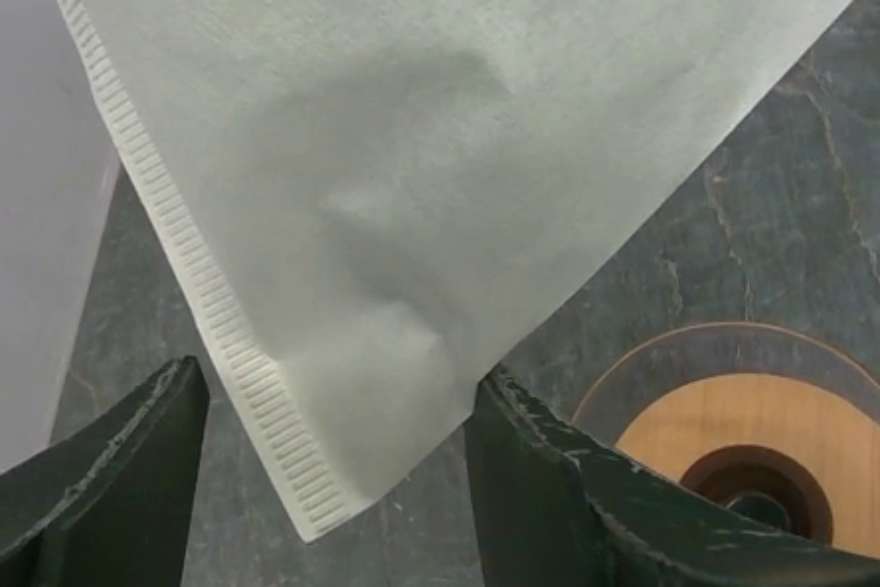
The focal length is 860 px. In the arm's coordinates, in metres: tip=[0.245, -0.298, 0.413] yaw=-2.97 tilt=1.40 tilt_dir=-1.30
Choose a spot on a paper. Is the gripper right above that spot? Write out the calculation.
Paper: pixel (441, 6)
Spot straight below the gripper: (331, 377)
Offset right in the image: about 0.039 m
Offset up in the image: about 0.041 m
Image right, in the arm's axes = (cos(yaw), sin(yaw)) = (cos(-2.97), sin(-2.97)) = (-0.985, -0.171)
Image up, in the arm's axes = (-sin(yaw), cos(yaw)) = (0.171, -0.985)
Move = offset right * image right + offset up * image up = 0.039 * (-0.985, -0.171) + 0.041 * (0.171, -0.985) = (-0.031, -0.047) m
Target = tip + move = (0.245, -0.298) + (-0.031, -0.047) = (0.214, -0.345) m
Distance to move = sqrt((-0.031)^2 + (-0.047)^2) = 0.056 m
Lined up (within 0.02 m)? 0.056 >= 0.02, so no
